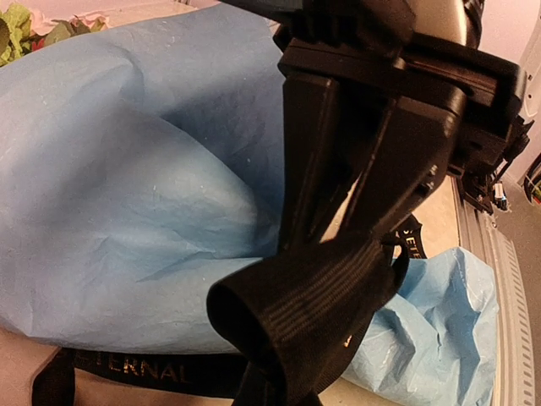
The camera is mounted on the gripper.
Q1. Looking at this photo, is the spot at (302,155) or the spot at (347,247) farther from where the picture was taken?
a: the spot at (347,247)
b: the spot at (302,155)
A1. b

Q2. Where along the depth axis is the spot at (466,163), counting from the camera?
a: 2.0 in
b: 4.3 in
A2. b

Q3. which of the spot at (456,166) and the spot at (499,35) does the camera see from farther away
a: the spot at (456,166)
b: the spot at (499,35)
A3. b

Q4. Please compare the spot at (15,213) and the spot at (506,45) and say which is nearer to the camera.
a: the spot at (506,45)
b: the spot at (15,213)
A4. b

